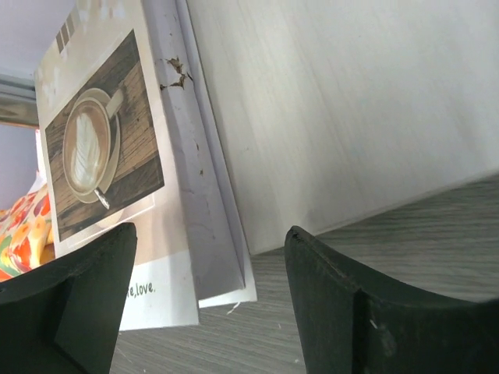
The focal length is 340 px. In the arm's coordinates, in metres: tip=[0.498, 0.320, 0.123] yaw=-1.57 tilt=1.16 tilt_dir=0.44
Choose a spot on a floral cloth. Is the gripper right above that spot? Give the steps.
Floral cloth: pixel (13, 248)
Where the gripper would land: (258, 231)
Offset right in the image ≈ -0.353 m
Offset up in the image ≈ -0.025 m
Image right, in the arm's axes = (cos(yaw), sin(yaw)) = (cos(-1.57), sin(-1.57)) = (0.001, -1.000)
Image up, in the arm's axes = (-sin(yaw), cos(yaw)) = (1.000, 0.001)
Move = offset right * image right + offset up * image up = -0.353 * (0.001, -1.000) + (-0.025) * (1.000, 0.001) = (-0.025, 0.353) m
Target = tip + move = (0.498, 0.320) + (-0.025, 0.353) = (0.473, 0.673) m
Length of the move = sqrt((-0.025)^2 + 0.353^2) = 0.354 m
Lined up (within 0.02 m)? 0.354 >= 0.02, so no
